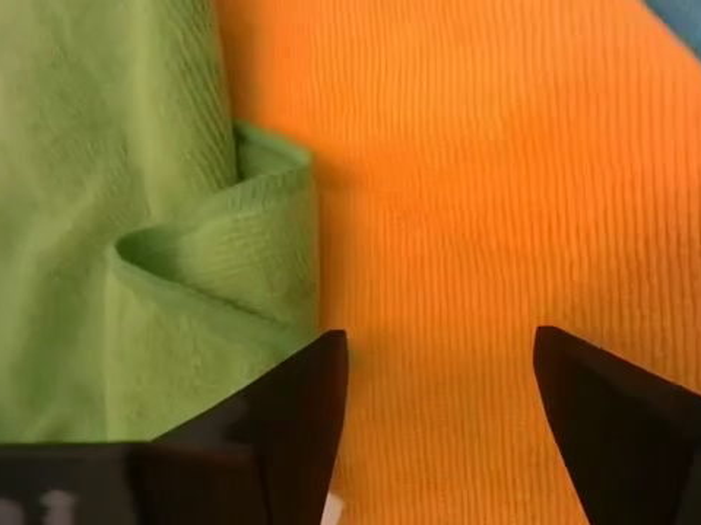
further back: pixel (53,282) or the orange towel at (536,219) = pixel (53,282)
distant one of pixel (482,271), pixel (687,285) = pixel (482,271)
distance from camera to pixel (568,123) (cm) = 10.5
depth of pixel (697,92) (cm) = 9.3
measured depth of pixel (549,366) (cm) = 9.3
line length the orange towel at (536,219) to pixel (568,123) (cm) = 2.3
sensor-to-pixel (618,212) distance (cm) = 10.0
